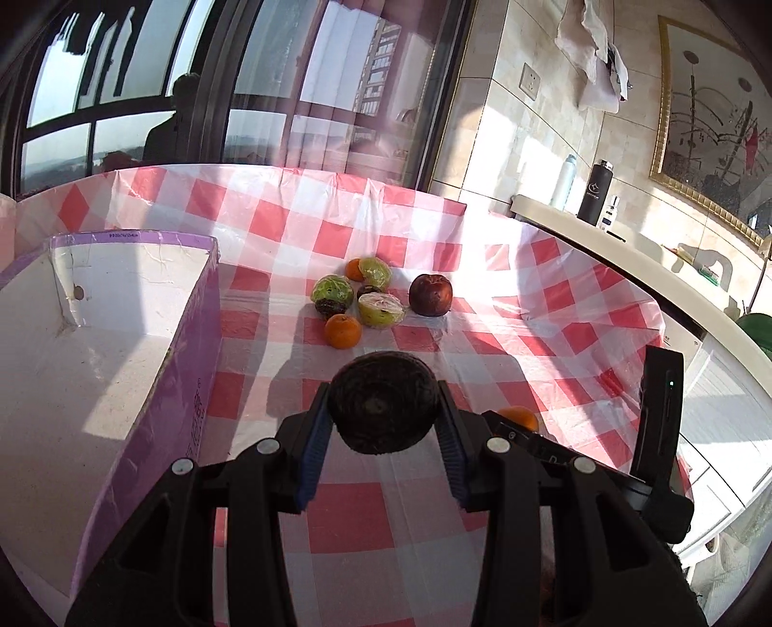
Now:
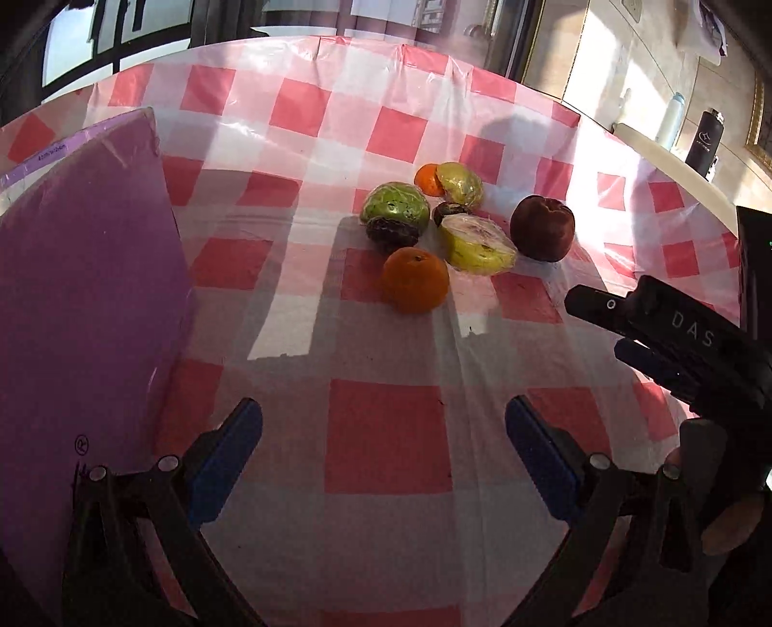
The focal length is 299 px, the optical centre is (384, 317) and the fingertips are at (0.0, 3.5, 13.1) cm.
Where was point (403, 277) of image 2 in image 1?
[336, 330]
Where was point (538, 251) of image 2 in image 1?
[426, 310]
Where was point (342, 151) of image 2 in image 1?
[296, 252]
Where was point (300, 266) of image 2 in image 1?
[278, 327]
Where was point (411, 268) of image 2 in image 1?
[340, 325]
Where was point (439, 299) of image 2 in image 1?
[356, 341]
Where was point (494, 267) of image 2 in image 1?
[390, 322]
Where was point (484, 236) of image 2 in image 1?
[384, 305]
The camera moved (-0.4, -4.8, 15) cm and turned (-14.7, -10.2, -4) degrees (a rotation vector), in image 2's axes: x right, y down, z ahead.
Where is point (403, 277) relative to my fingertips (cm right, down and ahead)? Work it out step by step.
Same point in image 1: (336, 330)
Lens distortion: small
Corrected for the turn = (336, 330) rotated by (14.7, 10.2, 4) degrees = (391, 251)
Shift in y = 251 − 277 = -26 px
Pixels from centre = 251 − 317 = -66 px
Depth = (focal length × move down − pixels from centre × move ahead) ÷ shift = (299 × (-4.8) − (-66) × 15) ÷ (-26) = (-1435.2 − (-990)) ÷ (-26) = -445.2 ÷ (-26) = 17.1 cm
Right of the camera = (x − centre x) × depth ÷ focal length = (403 − 384) × 17.1 ÷ 299 = 1.1 cm
Down from the camera = (y − centre y) × depth ÷ focal length = (277 − 317) × 17.1 ÷ 299 = -2.3 cm
Offset = (right, down, depth) − fingertips = (1.1, -2.3, 17.1) − (0.0, 3.5, 13.1) = (1.1, -5.8, 4.0) cm
Between the fingers? no
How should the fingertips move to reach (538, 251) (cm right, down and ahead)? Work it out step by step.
Same point in image 1: (426, 310)
Lens distortion: too large to triangulate
Depth ≈ 24.5 cm
Right of the camera ≈ 14.2 cm
Down from the camera ≈ -6.2 cm
Offset = (right, down, depth) − fingertips = (14.2, -6.2, 24.5) − (0.0, 3.5, 13.1) = (14.2, -9.7, 11.4) cm
Between the fingers? no
